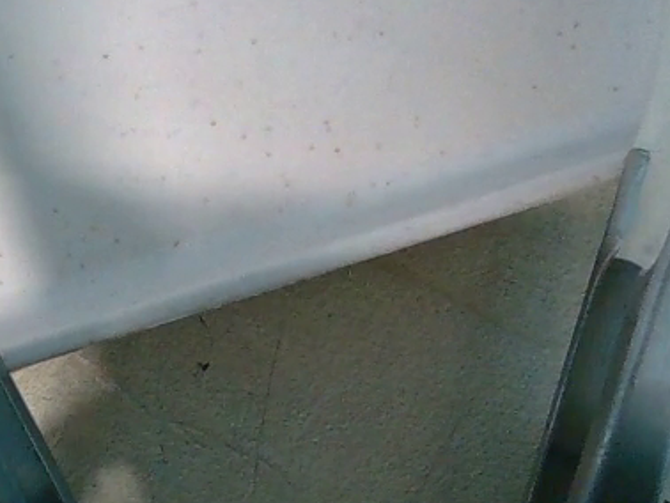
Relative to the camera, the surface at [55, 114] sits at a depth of 9.3 cm.
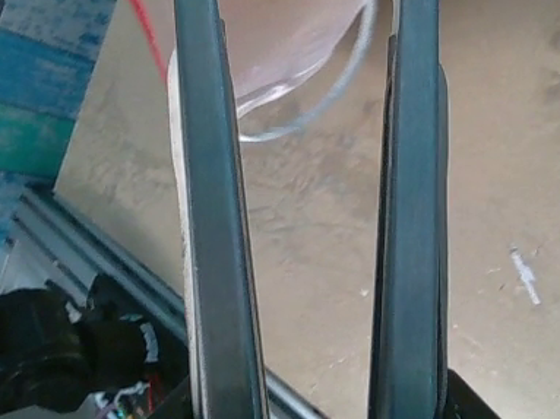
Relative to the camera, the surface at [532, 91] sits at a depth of 33.4 cm.
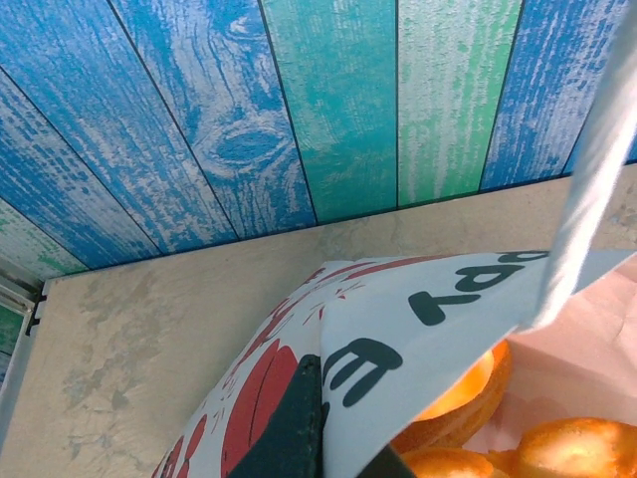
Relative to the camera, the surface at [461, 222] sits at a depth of 40.8 cm.
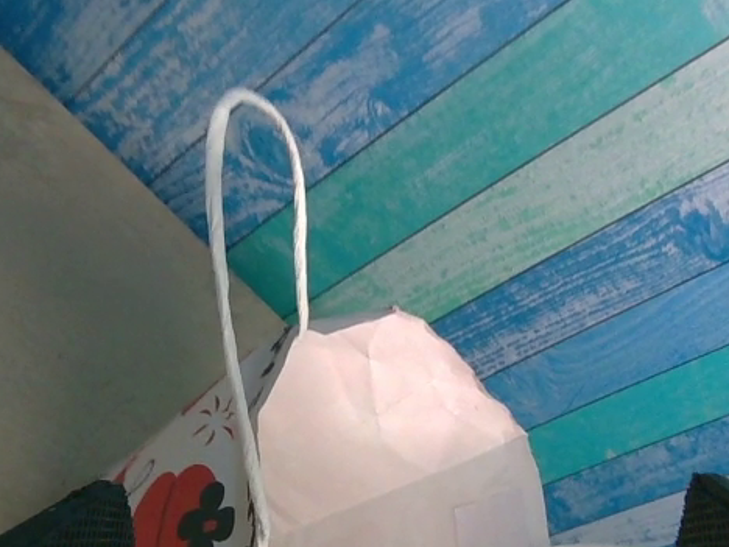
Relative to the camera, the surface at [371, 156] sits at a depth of 55.2 cm.
